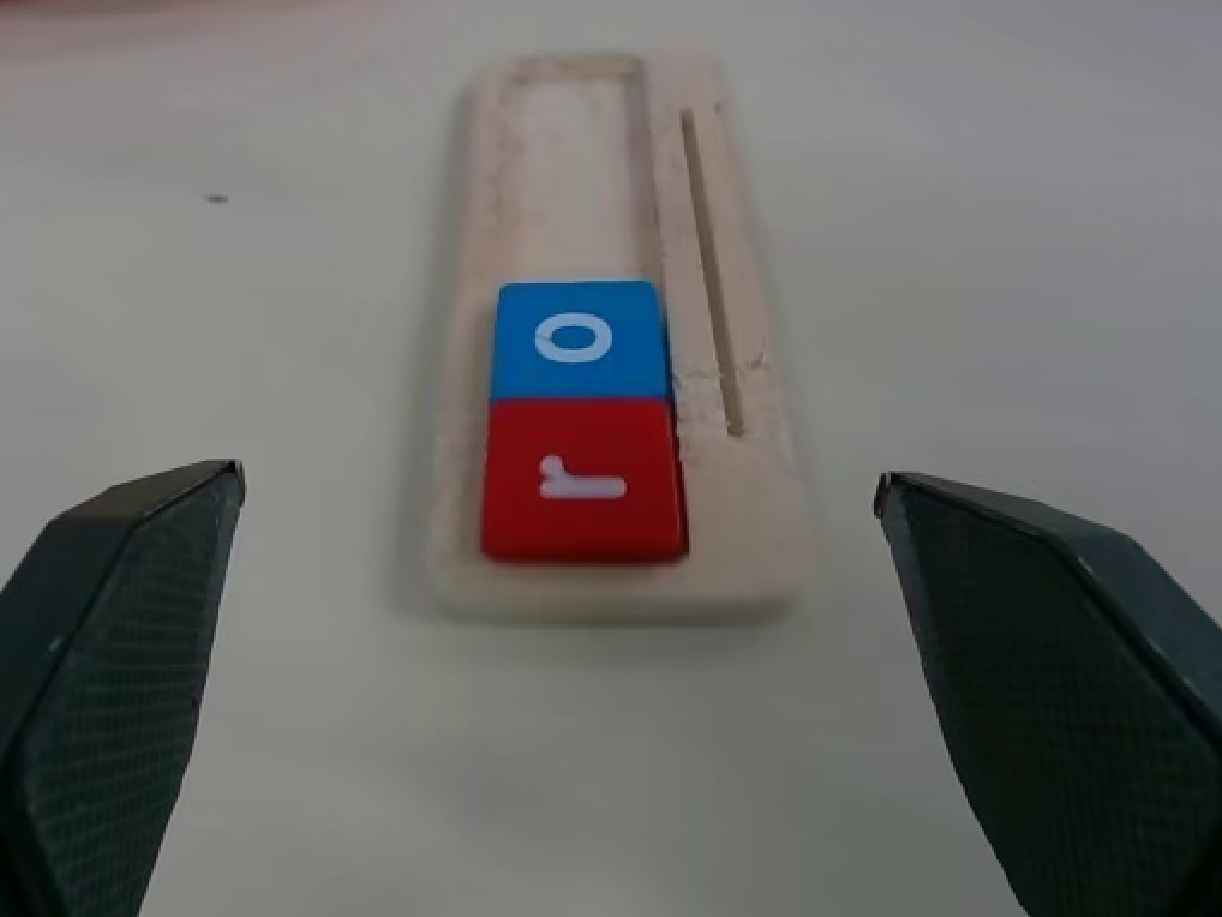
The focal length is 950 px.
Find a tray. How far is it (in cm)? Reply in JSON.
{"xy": [603, 147], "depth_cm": 22.8}
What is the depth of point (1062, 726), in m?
0.071
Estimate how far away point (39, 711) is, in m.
0.060
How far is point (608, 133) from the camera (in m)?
0.231
